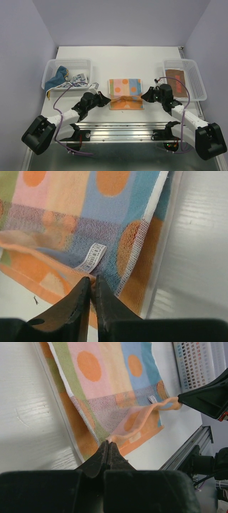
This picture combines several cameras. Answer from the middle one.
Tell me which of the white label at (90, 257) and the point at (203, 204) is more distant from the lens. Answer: The white label at (90, 257).
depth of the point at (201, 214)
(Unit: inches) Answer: 6.6 in.
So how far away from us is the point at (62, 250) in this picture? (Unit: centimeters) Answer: 22.9 cm.
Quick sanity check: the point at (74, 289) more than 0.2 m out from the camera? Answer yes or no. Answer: No.
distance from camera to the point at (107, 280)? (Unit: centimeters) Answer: 19.0 cm.
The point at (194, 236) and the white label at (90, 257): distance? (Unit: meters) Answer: 0.092 m.
